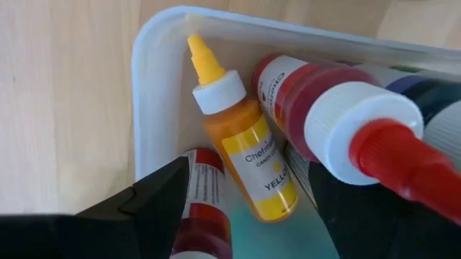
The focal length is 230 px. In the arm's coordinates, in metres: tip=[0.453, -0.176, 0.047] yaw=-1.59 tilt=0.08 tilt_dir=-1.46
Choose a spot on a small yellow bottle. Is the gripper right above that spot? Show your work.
Small yellow bottle: pixel (235, 126)
Spot straight below the gripper: (246, 150)
Offset right in the image ≈ -0.006 m
Offset up in the image ≈ 0.013 m
Image right, in the arm's axes = (cos(yaw), sin(yaw)) = (cos(-1.59), sin(-1.59)) = (-0.019, -1.000)
Image up, in the arm's axes = (-sin(yaw), cos(yaw)) = (1.000, -0.019)
Move = offset right × image right + offset up × image up = -0.006 × (-0.019, -1.000) + 0.013 × (1.000, -0.019) = (0.013, 0.006) m
New position = tip + move = (0.453, -0.176) + (0.013, 0.006) = (0.466, -0.170) m
Length of the move = √(0.013² + 0.006²) = 0.014 m
Lined up (within 0.02 m)? 0.014 < 0.02, so yes
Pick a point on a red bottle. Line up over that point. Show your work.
Red bottle: pixel (202, 242)
Spot straight below the gripper: (246, 150)
Offset right in the image ≈ -0.024 m
Offset up in the image ≈ -0.020 m
Image right, in the arm's axes = (cos(yaw), sin(yaw)) = (cos(-1.59), sin(-1.59)) = (-0.019, -1.000)
Image up, in the arm's axes = (-sin(yaw), cos(yaw)) = (1.000, -0.019)
Move = offset right × image right + offset up × image up = -0.024 × (-0.019, -1.000) + (-0.020) × (1.000, -0.019) = (-0.020, 0.024) m
New position = tip + move = (0.453, -0.176) + (-0.020, 0.024) = (0.433, -0.152) m
Length of the move = √((-0.020)² + 0.024²) = 0.031 m
Lined up before the move (within 0.02 m)? 0.031 ≥ 0.02, so no
